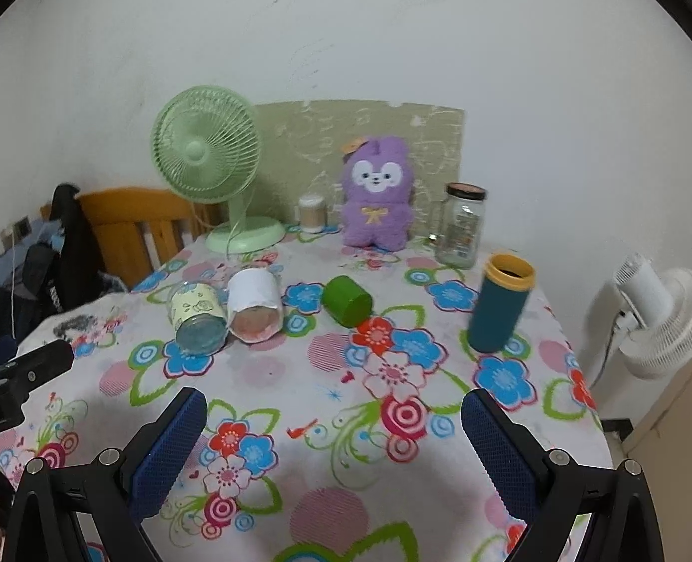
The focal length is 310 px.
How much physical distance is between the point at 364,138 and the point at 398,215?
17.8 centimetres

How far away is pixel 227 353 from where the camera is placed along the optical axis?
33.3 cm

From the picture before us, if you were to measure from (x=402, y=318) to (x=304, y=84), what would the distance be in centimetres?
50.9

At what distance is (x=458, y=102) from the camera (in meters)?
0.506

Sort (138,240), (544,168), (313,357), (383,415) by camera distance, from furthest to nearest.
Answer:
1. (138,240)
2. (544,168)
3. (313,357)
4. (383,415)

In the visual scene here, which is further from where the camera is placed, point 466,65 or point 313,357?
point 466,65

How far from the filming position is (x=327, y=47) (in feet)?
1.617

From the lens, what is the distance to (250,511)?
17.7cm

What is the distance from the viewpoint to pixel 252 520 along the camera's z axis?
171mm

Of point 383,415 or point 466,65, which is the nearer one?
point 383,415

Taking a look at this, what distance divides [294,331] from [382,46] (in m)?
0.558

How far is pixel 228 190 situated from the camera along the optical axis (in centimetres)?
49.9

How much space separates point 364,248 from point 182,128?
403 millimetres

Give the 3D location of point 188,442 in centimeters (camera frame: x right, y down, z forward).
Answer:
(-5.3, 5.4, 8.3)

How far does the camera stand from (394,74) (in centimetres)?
50.4

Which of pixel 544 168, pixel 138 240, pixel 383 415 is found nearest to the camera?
pixel 383 415

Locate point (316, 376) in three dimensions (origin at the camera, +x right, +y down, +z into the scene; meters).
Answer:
(-0.031, 0.100, 0.308)

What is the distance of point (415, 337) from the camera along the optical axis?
364mm

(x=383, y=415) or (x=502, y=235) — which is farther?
(x=502, y=235)

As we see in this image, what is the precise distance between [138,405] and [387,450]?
26.1 centimetres

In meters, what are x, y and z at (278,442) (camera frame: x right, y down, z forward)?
(-0.058, 0.140, 0.238)

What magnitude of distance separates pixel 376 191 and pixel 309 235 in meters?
0.180

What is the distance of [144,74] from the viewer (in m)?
0.546
